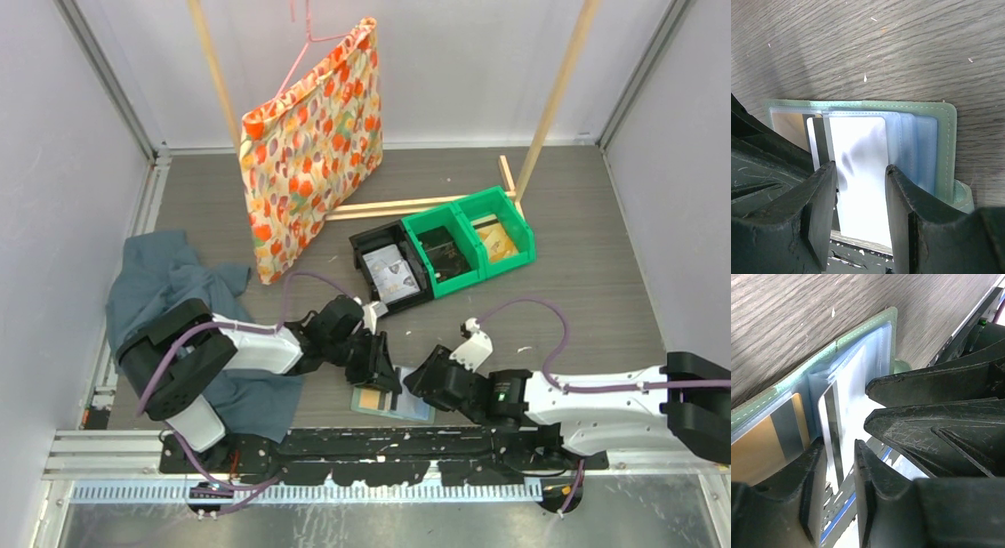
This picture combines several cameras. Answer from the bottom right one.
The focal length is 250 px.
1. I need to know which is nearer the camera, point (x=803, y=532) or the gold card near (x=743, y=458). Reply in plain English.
Depth-wise, of point (x=803, y=532) and the gold card near (x=743, y=458), the nearer is point (x=803, y=532).
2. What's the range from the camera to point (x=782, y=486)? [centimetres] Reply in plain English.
Looking through the camera, point (x=782, y=486) is about 7 centimetres away.
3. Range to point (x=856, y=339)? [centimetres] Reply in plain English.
The distance from the camera to point (x=856, y=339) is 14 centimetres.
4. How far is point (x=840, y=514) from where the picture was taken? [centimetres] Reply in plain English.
From the viewpoint of this photo, point (x=840, y=514) is 25 centimetres away.
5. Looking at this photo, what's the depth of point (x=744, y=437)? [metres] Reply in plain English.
The distance from the camera to point (x=744, y=437) is 0.09 metres.
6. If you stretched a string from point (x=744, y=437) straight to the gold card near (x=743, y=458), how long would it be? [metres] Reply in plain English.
The gold card near (x=743, y=458) lies at a distance from point (x=744, y=437) of about 0.01 metres.
